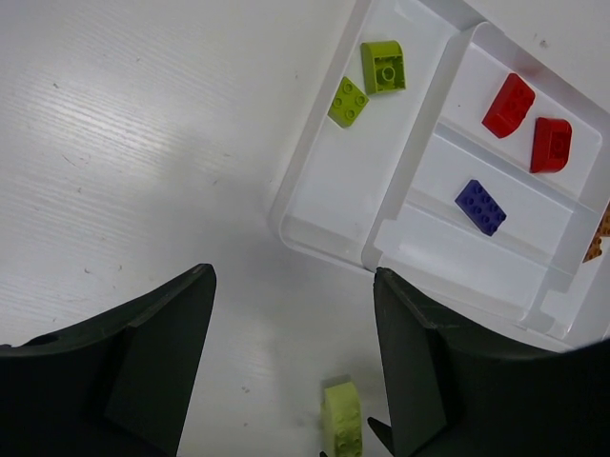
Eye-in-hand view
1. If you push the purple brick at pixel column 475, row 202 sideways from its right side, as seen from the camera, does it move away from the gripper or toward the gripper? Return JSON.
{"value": "toward the gripper"}
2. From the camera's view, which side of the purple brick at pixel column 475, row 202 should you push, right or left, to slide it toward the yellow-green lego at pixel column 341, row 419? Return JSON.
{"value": "right"}
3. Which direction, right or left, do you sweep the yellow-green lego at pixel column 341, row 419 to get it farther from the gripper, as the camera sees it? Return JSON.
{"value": "right"}
